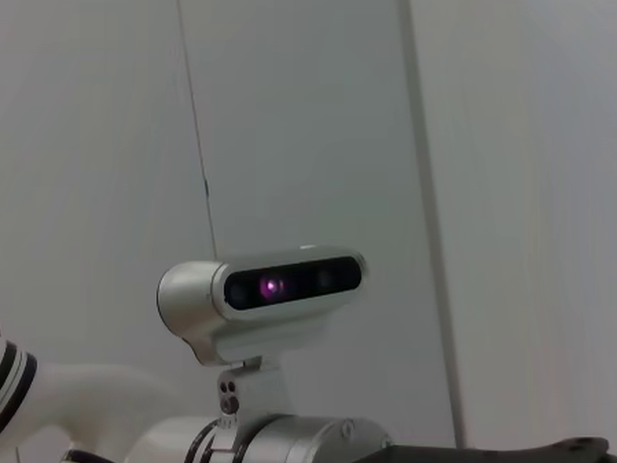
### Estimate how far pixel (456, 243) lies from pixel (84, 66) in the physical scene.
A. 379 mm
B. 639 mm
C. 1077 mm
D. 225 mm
B. 639 mm

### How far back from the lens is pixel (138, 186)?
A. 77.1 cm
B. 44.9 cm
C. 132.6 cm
C. 132.6 cm

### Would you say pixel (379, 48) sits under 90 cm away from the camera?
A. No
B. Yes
A. No

